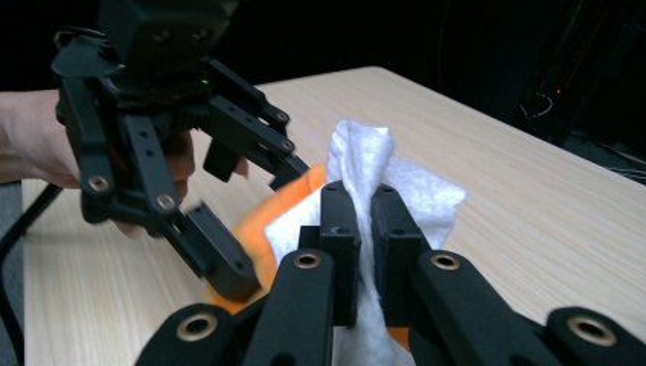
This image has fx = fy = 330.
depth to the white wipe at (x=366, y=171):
3.8in.
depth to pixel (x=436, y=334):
2.4in.
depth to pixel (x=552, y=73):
63.8in.
